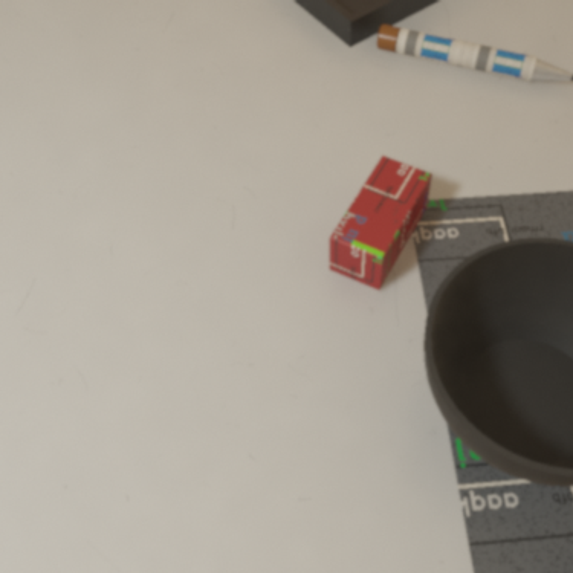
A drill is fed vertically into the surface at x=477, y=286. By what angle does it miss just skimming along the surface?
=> About 16 degrees.
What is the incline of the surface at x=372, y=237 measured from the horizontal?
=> About 0 degrees.
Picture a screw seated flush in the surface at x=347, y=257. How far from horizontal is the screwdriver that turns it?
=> About 0 degrees.
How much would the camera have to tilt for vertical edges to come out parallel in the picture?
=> About 56 degrees.
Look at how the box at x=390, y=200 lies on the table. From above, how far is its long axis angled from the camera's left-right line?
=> About 61 degrees.
